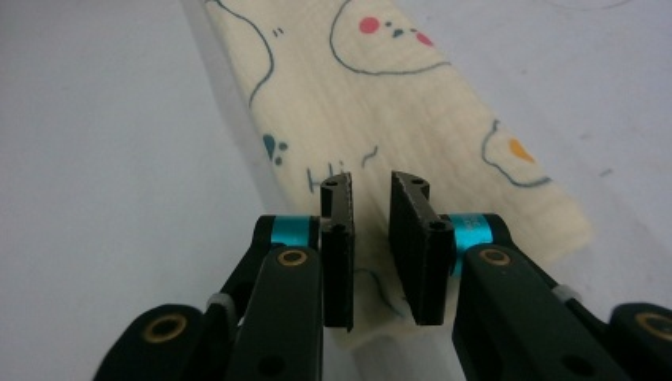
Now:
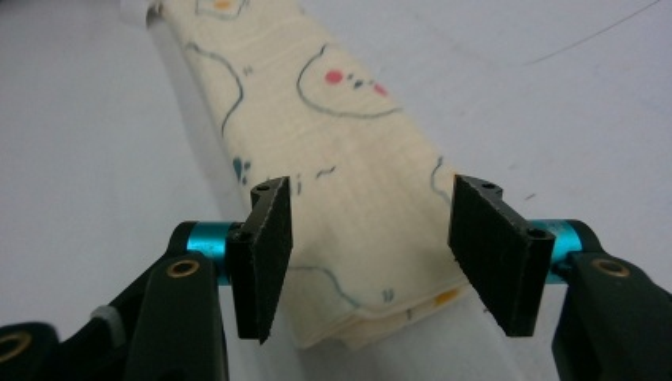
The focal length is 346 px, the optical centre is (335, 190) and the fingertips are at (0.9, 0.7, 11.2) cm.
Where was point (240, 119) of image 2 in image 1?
[272, 93]
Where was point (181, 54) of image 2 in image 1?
[201, 6]
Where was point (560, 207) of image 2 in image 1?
[640, 185]
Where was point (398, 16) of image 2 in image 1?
out of view
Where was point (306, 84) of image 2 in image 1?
[339, 39]
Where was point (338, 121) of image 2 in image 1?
[375, 82]
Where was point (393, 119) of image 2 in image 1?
[439, 75]
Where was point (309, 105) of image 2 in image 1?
[344, 66]
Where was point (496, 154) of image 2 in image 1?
[565, 121]
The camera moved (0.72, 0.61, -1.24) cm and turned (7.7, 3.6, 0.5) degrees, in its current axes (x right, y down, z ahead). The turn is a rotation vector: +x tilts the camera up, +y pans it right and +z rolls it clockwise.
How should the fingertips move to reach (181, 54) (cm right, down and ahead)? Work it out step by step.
In image 1: (201, 6)
Lens distortion: small
Without the rotation = (201, 6) rotated by (-7.7, -3.6, -0.5) degrees = (183, 59)
Shift in y = 59 - 54 = 5 px, too small to triangulate
Estimated depth: about 20.9 cm
Right of the camera = (x - centre x) * depth / focal length = (181 - 335) * 20.9 / 346 = -9.3 cm
Down from the camera = (y - centre y) * depth / focal length = (54 - 190) * 20.9 / 346 = -8.2 cm
Offset = (right, down, depth) - fingertips = (-9.3, -8.2, 20.9) - (0.9, 0.7, 11.2) = (-10.2, -8.9, 9.7) cm
Would the fingertips close on that exact spot? no
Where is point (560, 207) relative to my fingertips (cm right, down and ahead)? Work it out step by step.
In image 1: (640, 185)
Lens distortion: small
Without the rotation = (640, 185) rotated by (-7.7, -3.6, -0.5) degrees = (605, 228)
Shift in x = 605 - 560 = 45 px
Pixels from centre = 605 - 335 = 270 px
Depth = (focal length * move right - pixels from centre * move ahead) / shift = (346 * 0.72 - 270 * (-1.24)) / 45 = (249.12 - (-334.8)) / 45 = 583.92 / 45 = 13.0 cm
Right of the camera = (x - centre x) * depth / focal length = (560 - 335) * 13.0 / 346 = 8.5 cm
Down from the camera = (y - centre y) * depth / focal length = (207 - 190) * 13.0 / 346 = 0.6 cm
Offset = (right, down, depth) - fingertips = (8.5, 0.6, 13.0) - (0.9, 0.7, 11.2) = (7.6, -0.1, 1.8) cm
Would the fingertips close on that exact spot? no
